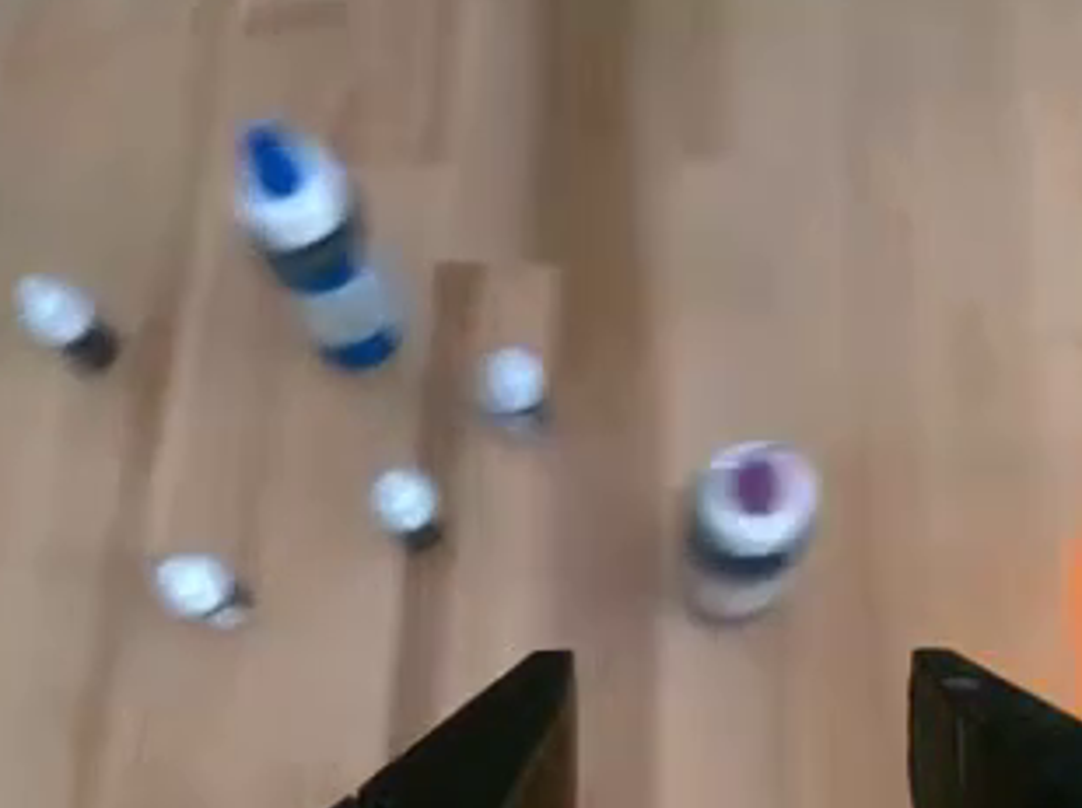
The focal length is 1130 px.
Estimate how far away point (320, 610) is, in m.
0.37
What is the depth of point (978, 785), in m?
0.09
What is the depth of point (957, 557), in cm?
38.2
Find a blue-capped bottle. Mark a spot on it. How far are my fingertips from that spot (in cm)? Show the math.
Where the fingertips would meet: at (755, 689), depth ~ 10.9 cm
Blue-capped bottle: at (295, 204), depth ~ 31.1 cm
Forward = object depth - fingertip depth = 31.1 - 10.9 = 20.2 cm
Right of the fingertips ~ -10.7 cm
Down from the fingertips ~ -9.9 cm
Total distance = sqrt(forward**2 + right**2 + down**2) = sqrt(20.2**2 + (-10.7)**2 + (-9.9)**2) = 24.9 cm
